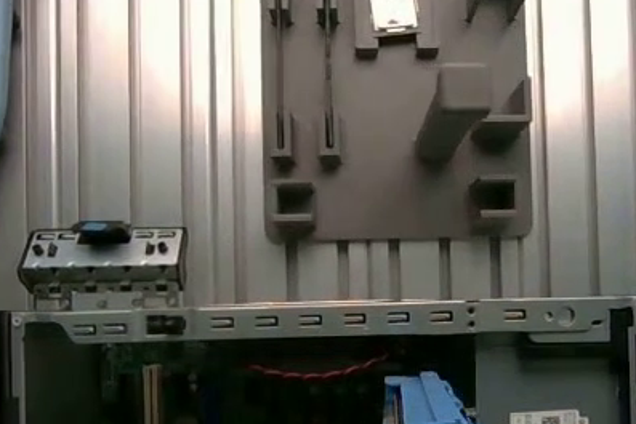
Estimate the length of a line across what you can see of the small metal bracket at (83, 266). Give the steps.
Real size ~ 9.1 cm
Opposite edges: (20, 266), (185, 266)
Size in the image = 185 - 20 = 165 px
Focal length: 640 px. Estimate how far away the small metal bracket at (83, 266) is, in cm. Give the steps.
Distance from the camera = focal length * real size / size in the image = 640 * 9.1 / 165 = 35.3 cm
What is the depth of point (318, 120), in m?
0.49
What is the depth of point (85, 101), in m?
0.49
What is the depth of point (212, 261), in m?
0.49
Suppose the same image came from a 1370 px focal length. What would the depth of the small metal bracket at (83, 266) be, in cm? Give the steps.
Distance from the camera = focal length * real size / size in the image = 1370 * 9.1 / 165 = 75.6 cm
